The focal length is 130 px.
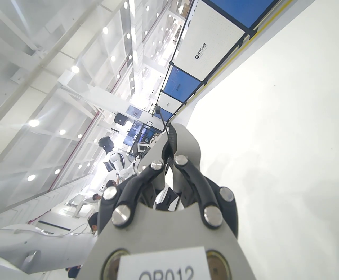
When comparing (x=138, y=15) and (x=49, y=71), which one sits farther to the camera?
(x=138, y=15)

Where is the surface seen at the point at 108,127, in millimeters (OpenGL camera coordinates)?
(-3247, 321, -6193)

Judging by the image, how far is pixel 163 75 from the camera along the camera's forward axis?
6358 millimetres

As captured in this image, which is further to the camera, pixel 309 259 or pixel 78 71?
pixel 78 71

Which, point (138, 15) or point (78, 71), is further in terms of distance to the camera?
point (138, 15)

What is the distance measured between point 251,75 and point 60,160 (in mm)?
7273

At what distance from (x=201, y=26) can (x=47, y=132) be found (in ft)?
19.373

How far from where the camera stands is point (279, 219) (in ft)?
0.553

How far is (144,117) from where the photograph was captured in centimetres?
509.0

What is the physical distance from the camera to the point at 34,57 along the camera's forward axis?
3.539 meters

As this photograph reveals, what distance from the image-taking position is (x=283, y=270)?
14.2 cm

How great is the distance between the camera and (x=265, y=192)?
0.201 meters

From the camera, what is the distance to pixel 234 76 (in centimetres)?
49.2

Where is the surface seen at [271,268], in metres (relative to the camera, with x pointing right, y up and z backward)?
(0.129, -0.177, -0.153)

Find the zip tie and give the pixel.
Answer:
(164, 123)

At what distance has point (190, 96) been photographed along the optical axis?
375.8cm

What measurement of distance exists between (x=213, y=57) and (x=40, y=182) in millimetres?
7144

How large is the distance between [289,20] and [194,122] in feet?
5.342
